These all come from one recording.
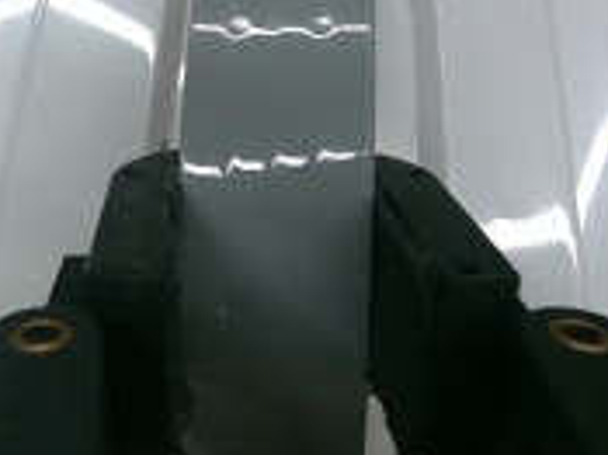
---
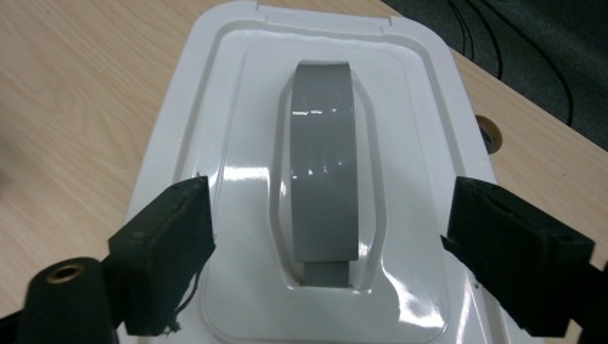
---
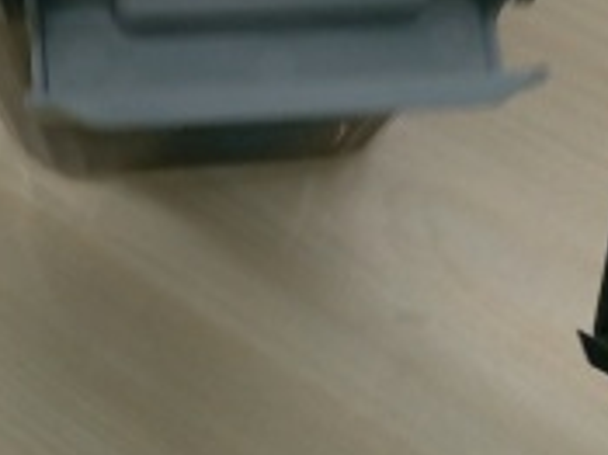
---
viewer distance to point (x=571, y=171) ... 26.6 cm
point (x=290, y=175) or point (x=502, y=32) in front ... Point (x=290, y=175)
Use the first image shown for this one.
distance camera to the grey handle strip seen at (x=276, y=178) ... 9.0 cm
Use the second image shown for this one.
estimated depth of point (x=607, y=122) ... 113.6 cm
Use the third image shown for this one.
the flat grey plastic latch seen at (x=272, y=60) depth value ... 13.9 cm
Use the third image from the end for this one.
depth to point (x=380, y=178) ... 9.4 cm
